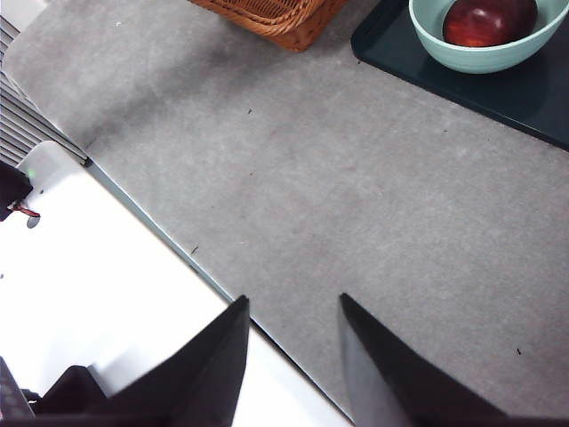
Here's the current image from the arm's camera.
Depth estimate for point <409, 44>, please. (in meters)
It's roughly 0.387 meters from the lens.

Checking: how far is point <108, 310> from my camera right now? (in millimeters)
Approximately 381 millimeters.

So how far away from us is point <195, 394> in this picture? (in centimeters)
Point <195, 394> sits about 7.4 centimeters away.

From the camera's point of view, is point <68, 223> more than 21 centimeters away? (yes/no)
yes

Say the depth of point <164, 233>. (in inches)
Depth: 15.7 inches.

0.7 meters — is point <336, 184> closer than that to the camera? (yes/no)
yes

